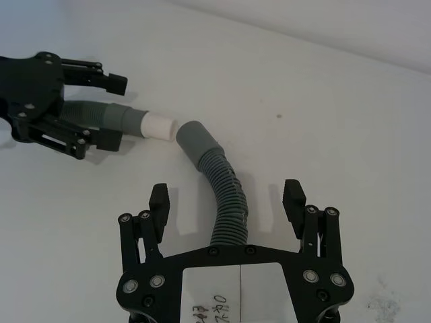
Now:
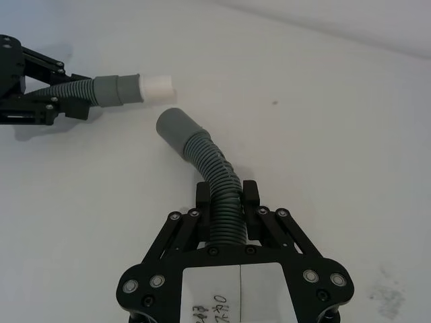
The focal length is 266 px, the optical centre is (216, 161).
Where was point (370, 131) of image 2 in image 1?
[370, 145]
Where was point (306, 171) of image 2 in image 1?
[307, 183]
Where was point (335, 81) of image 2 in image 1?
[338, 96]
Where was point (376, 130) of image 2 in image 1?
[376, 145]
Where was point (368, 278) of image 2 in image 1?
[365, 288]
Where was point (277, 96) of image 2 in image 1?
[281, 110]
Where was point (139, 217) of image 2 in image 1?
hidden
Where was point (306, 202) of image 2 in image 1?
hidden
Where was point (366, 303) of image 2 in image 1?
[363, 312]
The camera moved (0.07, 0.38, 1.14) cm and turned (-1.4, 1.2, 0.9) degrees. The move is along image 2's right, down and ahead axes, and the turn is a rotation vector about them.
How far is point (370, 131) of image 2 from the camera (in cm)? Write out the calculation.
Match in image 1: (370, 145)
Lens distortion: small
Corrected for the turn = (370, 145) rotated by (1.4, -1.2, -0.9) degrees = (363, 136)
Disparity in x = 363 - 370 = -7 px, too small to triangulate
Depth by eye ≈ 21.9 cm
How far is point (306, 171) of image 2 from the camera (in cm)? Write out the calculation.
Match in image 1: (307, 183)
Lens distortion: small
Corrected for the turn = (307, 183) rotated by (1.4, -1.2, -0.9) degrees = (301, 175)
Disparity in x = 301 - 306 = -5 px, too small to triangulate
Depth by eye ≈ 20.1 cm
